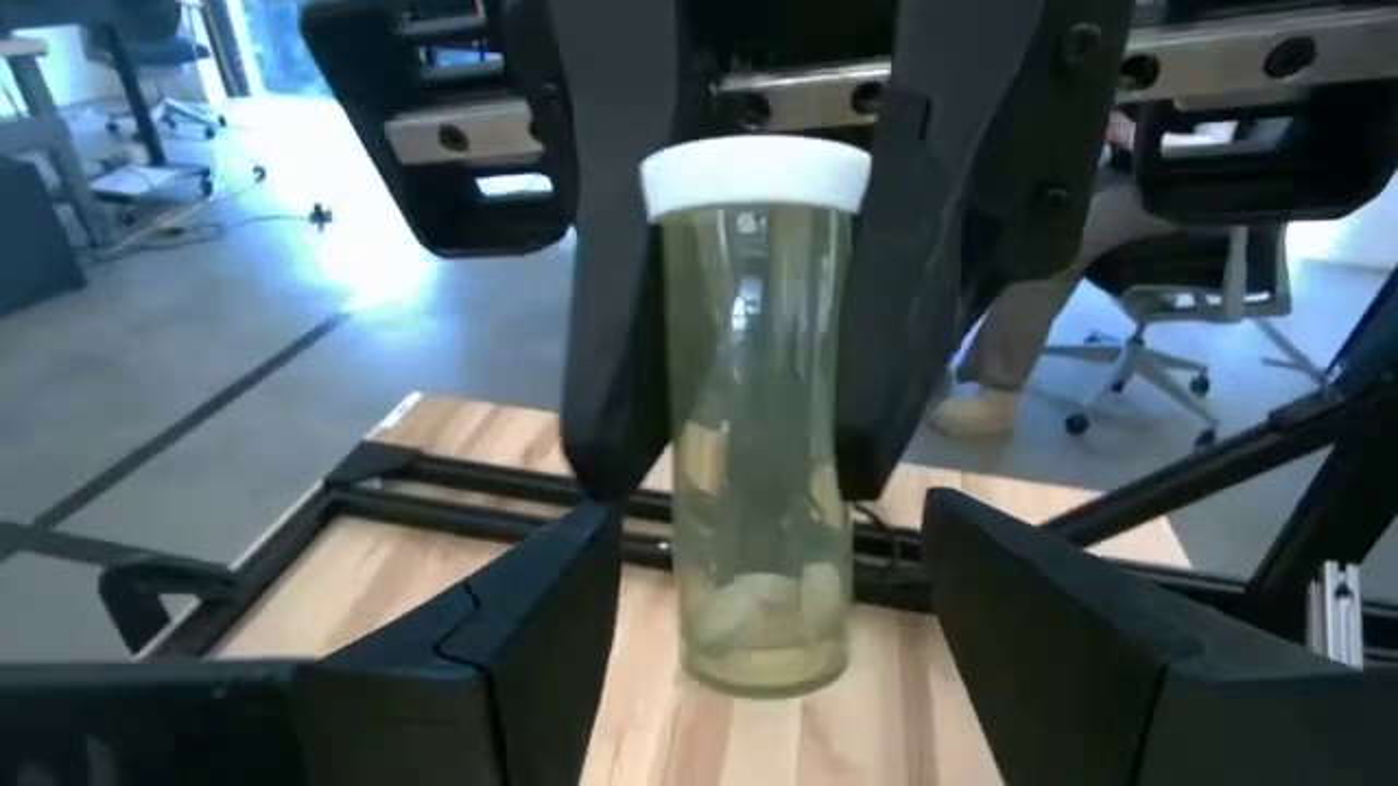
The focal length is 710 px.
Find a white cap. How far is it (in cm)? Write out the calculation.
Pixel: (726, 171)
Endpoints: (643, 179), (868, 172)
Apparent size = √((868 - 643)² + (179 - 172)²) = 225 px
Actual size ≈ 2.5 cm
Distance from the camera = focal length × actual size / apparent size = 710 × 2.5 / 225 = 7.9 cm
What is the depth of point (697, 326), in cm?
7.9
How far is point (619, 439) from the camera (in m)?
0.077
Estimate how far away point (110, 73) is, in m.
3.591
